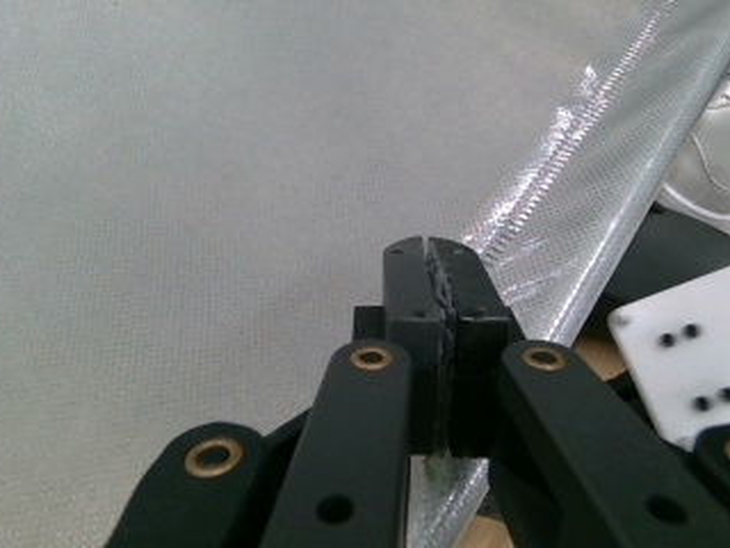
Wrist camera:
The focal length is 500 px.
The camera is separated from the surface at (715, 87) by 13.7 cm.
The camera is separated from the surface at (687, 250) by 28.9 cm.
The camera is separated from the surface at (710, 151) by 28.1 cm.
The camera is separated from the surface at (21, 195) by 16.7 cm.
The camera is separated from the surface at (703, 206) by 30.2 cm.
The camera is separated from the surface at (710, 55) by 13.8 cm.
